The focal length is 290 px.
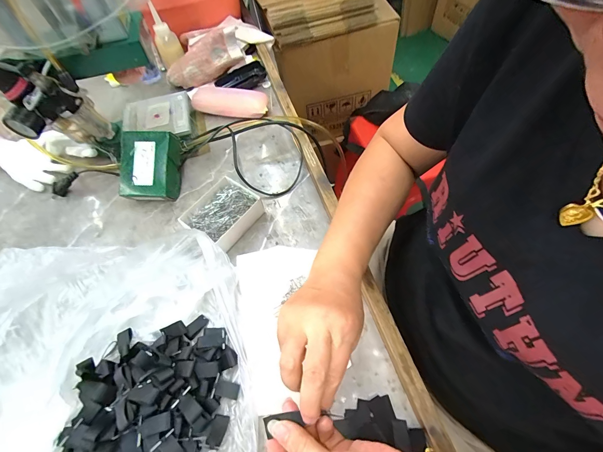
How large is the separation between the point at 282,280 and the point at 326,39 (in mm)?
608

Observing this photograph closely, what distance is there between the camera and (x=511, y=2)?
205mm

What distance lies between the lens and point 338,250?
31.2cm

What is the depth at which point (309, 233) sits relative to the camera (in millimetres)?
445

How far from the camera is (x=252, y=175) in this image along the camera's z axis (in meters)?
0.52

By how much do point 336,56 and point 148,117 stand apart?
0.49 m

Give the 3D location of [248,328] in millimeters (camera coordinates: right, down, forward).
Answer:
(-67, 131, 373)

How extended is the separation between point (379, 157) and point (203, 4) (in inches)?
21.50

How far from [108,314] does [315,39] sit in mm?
700

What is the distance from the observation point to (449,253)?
0.27 m

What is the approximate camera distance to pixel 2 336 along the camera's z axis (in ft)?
1.18

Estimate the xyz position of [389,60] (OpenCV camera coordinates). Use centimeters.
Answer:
(23.7, -44.5, 79.3)

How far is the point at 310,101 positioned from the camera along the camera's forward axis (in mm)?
853

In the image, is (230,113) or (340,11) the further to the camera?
(340,11)

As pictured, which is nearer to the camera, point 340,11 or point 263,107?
point 263,107

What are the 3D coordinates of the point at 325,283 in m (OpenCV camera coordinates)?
(0.023, 0.055, 0.281)

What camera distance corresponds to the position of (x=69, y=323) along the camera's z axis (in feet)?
1.19

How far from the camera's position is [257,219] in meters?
0.46

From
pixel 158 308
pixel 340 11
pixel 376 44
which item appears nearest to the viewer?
pixel 158 308

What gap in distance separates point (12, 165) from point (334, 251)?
2.035 ft

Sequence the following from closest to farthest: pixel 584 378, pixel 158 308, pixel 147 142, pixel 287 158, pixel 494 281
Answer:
1. pixel 584 378
2. pixel 494 281
3. pixel 158 308
4. pixel 147 142
5. pixel 287 158

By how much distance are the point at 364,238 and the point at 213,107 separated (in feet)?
1.40

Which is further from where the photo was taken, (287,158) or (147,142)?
(287,158)
